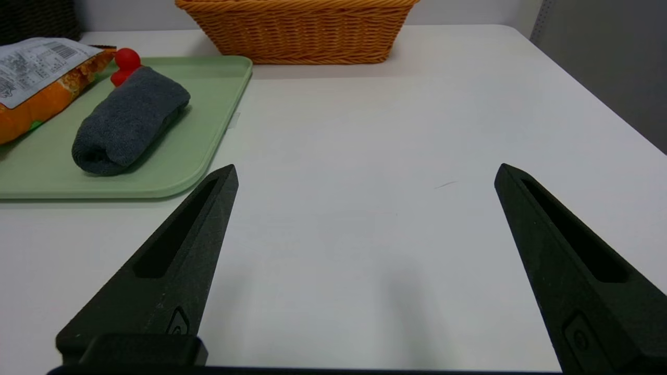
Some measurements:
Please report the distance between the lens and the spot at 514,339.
17.8 cm

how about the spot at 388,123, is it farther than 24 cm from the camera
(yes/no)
yes

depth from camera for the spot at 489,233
23.1 cm

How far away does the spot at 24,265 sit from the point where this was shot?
21.9 cm

